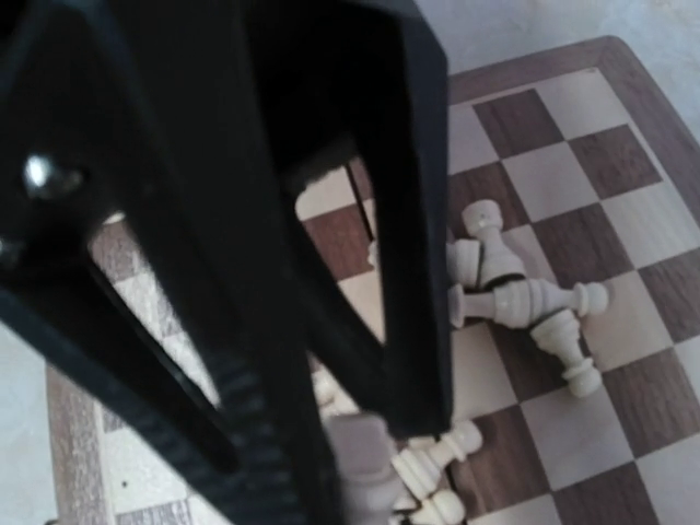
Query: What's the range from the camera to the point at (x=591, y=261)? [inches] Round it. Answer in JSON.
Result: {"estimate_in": 8}
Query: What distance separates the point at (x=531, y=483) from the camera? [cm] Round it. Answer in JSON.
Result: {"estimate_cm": 17}
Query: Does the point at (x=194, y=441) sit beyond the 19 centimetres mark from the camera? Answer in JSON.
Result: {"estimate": false}
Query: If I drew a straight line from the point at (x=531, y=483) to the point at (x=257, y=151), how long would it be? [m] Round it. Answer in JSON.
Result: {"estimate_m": 0.15}
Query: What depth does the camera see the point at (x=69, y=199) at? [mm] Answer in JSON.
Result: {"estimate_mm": 70}
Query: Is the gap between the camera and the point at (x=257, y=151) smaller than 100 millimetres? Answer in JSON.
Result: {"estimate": true}
